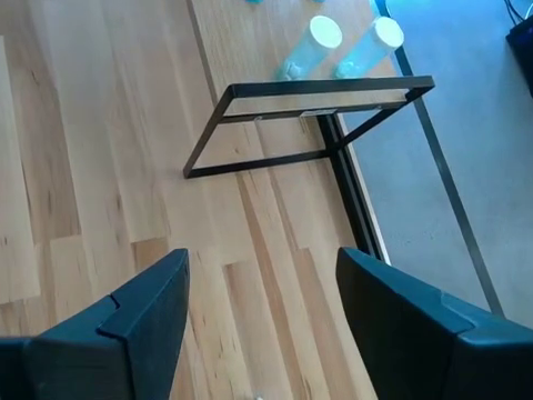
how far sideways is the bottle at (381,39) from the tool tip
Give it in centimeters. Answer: 9.9 cm right
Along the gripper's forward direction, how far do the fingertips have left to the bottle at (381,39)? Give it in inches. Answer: 7.9 in
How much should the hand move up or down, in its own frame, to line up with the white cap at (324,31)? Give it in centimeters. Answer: 7.8 cm up
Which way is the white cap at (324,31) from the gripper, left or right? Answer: right
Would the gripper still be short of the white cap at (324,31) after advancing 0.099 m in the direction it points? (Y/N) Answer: Y
